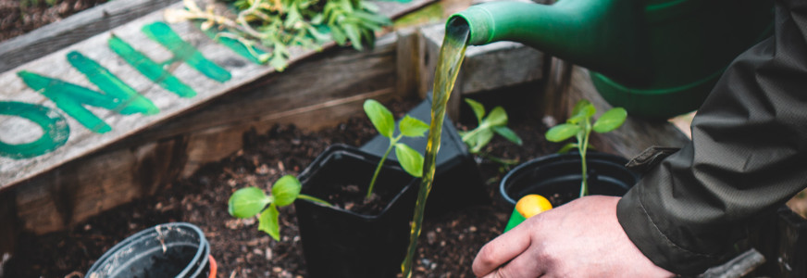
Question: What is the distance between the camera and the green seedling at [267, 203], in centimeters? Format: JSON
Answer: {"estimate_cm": 53.6}

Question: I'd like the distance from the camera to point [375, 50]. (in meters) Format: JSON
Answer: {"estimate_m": 0.754}

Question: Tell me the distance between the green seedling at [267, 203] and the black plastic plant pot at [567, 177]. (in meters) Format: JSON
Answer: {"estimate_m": 0.278}

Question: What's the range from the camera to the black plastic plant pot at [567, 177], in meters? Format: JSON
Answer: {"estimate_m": 0.596}

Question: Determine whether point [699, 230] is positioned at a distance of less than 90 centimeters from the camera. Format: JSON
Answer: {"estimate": true}

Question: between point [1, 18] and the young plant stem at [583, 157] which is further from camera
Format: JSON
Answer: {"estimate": "point [1, 18]"}

